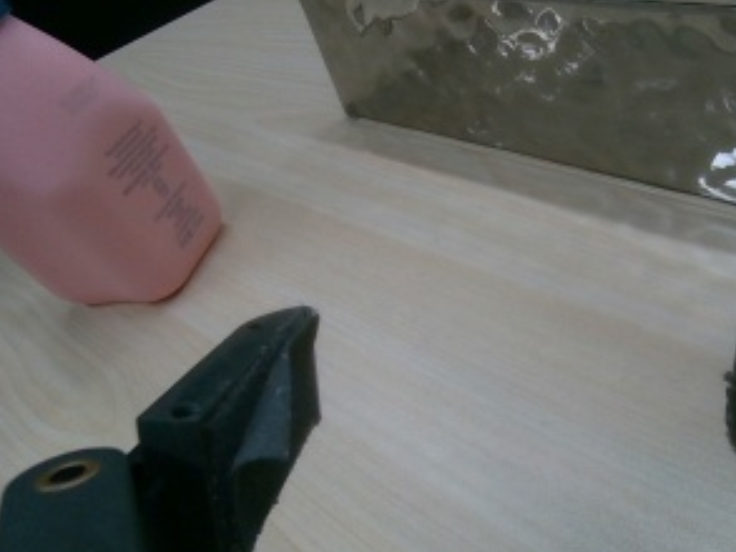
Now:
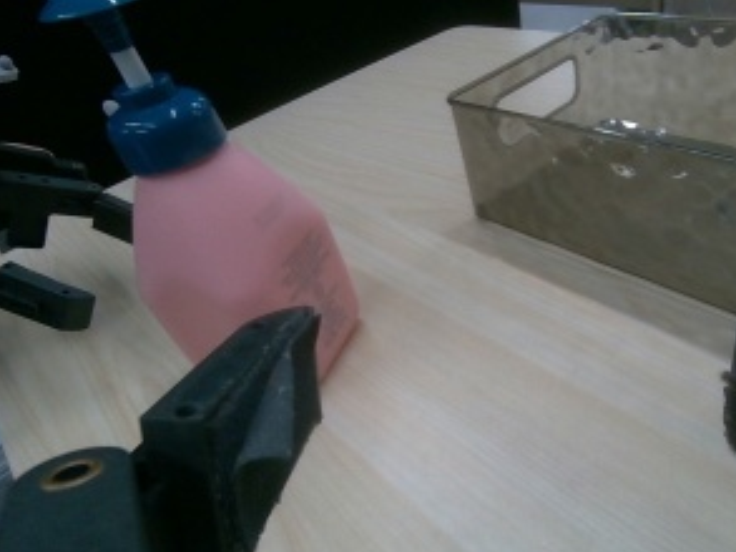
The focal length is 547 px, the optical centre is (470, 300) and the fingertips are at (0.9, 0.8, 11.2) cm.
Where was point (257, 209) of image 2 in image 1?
[62, 91]
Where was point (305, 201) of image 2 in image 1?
[128, 89]
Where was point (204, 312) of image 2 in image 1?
[21, 209]
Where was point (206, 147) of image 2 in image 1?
out of view
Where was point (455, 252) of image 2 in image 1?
[324, 151]
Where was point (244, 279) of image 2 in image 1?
[60, 170]
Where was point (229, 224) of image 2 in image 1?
[28, 107]
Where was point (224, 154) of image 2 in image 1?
[7, 28]
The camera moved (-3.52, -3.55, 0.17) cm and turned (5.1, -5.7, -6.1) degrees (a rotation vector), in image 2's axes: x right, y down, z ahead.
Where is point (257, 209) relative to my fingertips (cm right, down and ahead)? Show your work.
Same point in image 1: (62, 91)
Lens distortion: small
Without the rotation = (62, 91) rotated by (-5.1, 5.7, 6.1) degrees = (171, 121)
Parallax in y = 121 - 209 = -88 px
Pixels from centre = 121 - 300 = -179 px
Depth = (focal length * move down - pixels from centre * move ahead) / parallax = (547 * (-3.55) - (-179) * 0.17) / (-88) = (-1941.85 - (-30.43)) / (-88) = -1911.42 / (-88) = 21.7 cm
Right of the camera = (x - centre x) * depth / focal length = (257 - 470) * 21.7 / 547 = -8.4 cm
Down from the camera = (y - centre y) * depth / focal length = (209 - 300) * 21.7 / 547 = -3.6 cm
Offset = (right, down, depth) - fingertips = (-8.4, -3.6, 21.7) - (0.9, 0.8, 11.2) = (-9.3, -4.4, 10.5) cm
Would closing now pinch that exact spot? no
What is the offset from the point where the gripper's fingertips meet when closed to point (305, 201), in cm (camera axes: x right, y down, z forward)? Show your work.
Same point in image 1: (128, 89)
Lens distortion: small
Without the rotation = (128, 89) rotated by (-5.1, 5.7, 6.1) degrees = (228, 123)
Parallax in y = 123 - 201 = -78 px
Pixels from centre = 123 - 300 = -177 px
Depth = (focal length * move down - pixels from centre * move ahead) / parallax = (547 * (-3.55) - (-177) * 0.17) / (-78) = (-1941.85 - (-30.09)) / (-78) = -1911.76 / (-78) = 24.5 cm
Right of the camera = (x - centre x) * depth / focal length = (305 - 470) * 24.5 / 547 = -7.4 cm
Down from the camera = (y - centre y) * depth / focal length = (201 - 300) * 24.5 / 547 = -4.4 cm
Offset = (right, down, depth) - fingertips = (-7.4, -4.4, 24.5) - (0.9, 0.8, 11.2) = (-8.3, -5.2, 13.3) cm
Would closing now pinch that exact spot? no
